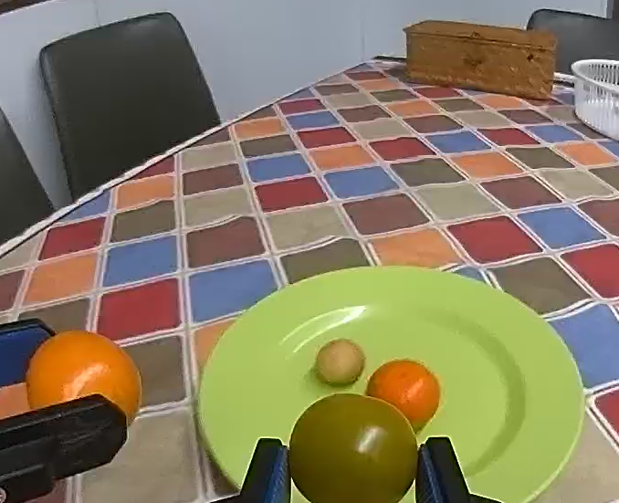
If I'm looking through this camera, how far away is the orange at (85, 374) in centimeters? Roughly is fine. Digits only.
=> 14
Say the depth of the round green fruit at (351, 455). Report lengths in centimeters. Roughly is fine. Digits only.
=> 11
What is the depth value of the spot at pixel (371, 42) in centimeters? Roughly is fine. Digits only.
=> 206
